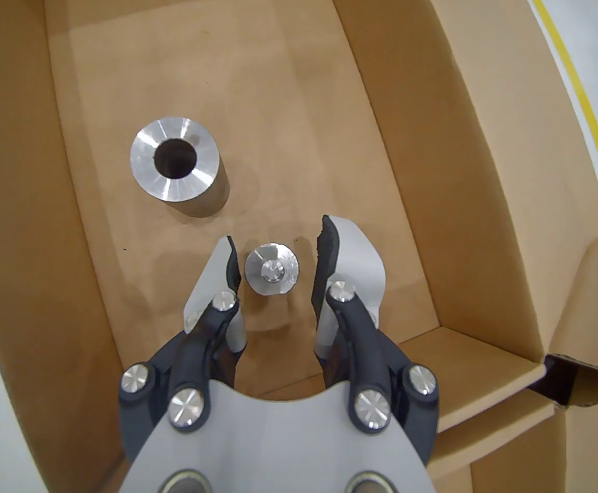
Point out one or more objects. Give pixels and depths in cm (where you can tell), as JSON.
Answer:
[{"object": "small solid metal plug", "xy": [272, 271]}, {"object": "larger hollow metal sleeve", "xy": [177, 164], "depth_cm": 11.7}]

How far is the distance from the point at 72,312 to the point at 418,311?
0.20 metres

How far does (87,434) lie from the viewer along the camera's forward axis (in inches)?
4.15

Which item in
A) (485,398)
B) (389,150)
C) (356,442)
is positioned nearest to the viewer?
(356,442)

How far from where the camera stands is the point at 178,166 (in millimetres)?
119

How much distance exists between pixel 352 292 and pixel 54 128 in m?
0.19

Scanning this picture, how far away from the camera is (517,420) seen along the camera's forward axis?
0.351ft

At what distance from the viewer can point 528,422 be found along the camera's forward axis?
0.350ft

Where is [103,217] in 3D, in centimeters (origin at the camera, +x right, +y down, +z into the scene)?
(-11.9, -1.7, 14.3)

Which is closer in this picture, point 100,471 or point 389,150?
point 100,471

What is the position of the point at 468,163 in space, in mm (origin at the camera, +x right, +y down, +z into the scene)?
(82, -40, 117)

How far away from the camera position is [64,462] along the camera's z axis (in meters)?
0.09

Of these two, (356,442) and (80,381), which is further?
(80,381)

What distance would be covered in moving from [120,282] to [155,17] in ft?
0.59

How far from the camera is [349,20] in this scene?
0.16 meters

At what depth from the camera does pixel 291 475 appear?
1.94 inches

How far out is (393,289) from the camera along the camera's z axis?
0.545ft

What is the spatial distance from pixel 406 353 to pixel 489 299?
2.25 inches
